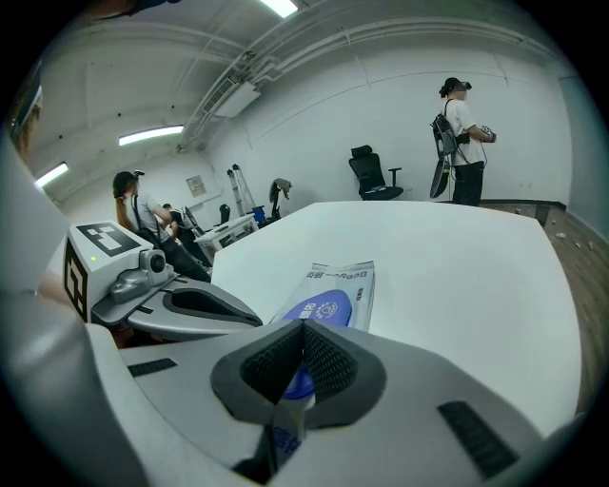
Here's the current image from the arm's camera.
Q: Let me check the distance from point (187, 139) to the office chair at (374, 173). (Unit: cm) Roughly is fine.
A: 395 cm
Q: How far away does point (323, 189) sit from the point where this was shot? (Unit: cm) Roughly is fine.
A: 251 cm
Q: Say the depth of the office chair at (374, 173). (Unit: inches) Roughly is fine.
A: 75 in
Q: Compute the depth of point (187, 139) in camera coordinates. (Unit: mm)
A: 2241 mm
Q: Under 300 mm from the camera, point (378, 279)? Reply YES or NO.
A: YES
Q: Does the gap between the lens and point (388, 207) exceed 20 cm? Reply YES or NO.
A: YES
